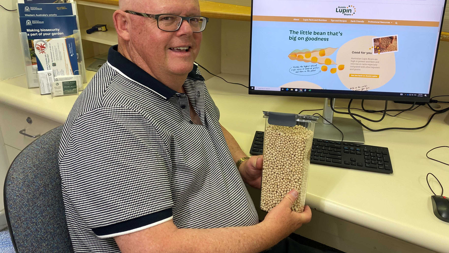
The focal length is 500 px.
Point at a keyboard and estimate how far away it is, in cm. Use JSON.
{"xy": [341, 154], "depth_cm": 129.4}
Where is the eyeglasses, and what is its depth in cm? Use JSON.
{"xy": [174, 20], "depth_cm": 110.7}
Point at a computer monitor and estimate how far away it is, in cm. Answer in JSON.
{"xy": [344, 41], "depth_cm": 134.0}
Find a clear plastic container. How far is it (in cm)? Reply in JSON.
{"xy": [286, 158], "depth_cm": 109.4}
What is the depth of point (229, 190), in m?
1.125
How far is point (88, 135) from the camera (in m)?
0.957
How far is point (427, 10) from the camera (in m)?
1.295
